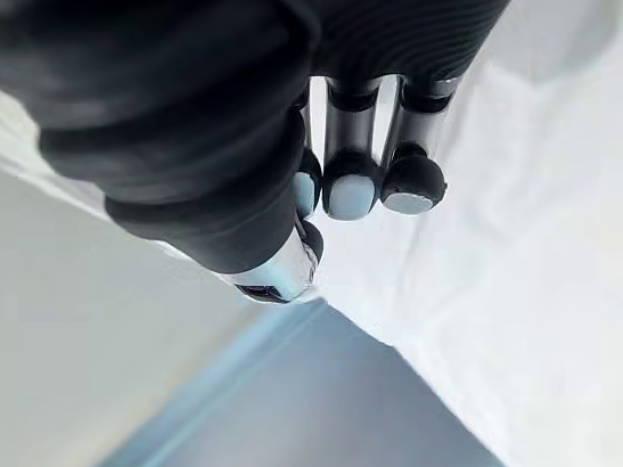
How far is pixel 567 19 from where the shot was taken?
14.6 centimetres

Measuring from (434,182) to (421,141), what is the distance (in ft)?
0.05

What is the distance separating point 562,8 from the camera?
0.472 feet

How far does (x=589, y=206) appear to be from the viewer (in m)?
0.19

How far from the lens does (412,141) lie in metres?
0.13

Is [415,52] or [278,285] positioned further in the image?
[278,285]

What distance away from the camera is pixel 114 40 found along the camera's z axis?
41mm

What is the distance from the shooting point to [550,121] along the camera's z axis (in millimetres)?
179

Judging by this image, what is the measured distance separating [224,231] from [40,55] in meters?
0.04

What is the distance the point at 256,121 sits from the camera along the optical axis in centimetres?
5.7

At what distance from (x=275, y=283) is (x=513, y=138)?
0.554ft

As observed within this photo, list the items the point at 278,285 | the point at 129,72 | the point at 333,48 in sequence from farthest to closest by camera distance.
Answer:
the point at 278,285 → the point at 333,48 → the point at 129,72

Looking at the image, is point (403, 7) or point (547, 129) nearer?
point (403, 7)

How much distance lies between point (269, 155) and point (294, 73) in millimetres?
15

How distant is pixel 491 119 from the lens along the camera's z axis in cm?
19.8

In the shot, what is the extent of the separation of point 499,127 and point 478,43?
13.6 centimetres

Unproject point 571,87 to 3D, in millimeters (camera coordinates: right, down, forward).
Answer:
(119, -67, 163)

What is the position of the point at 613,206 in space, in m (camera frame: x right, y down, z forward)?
(0.155, -0.014, 0.182)

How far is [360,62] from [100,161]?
0.06m

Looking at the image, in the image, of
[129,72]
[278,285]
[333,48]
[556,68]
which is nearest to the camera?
[129,72]

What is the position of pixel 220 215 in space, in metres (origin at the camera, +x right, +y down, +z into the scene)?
(-0.017, -0.003, 0.065)

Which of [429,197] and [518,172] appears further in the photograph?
[518,172]

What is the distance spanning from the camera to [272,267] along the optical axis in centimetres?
9.1
